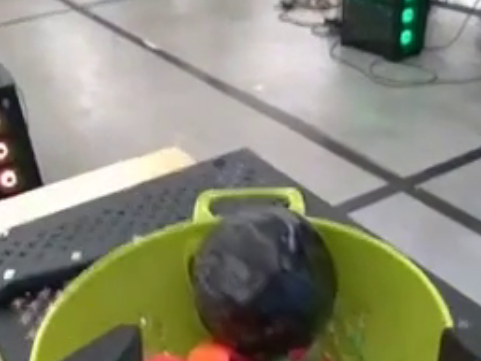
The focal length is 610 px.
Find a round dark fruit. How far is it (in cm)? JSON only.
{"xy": [262, 283], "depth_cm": 23.2}
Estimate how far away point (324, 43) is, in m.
3.73
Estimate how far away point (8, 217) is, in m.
0.75
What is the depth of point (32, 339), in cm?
32.9
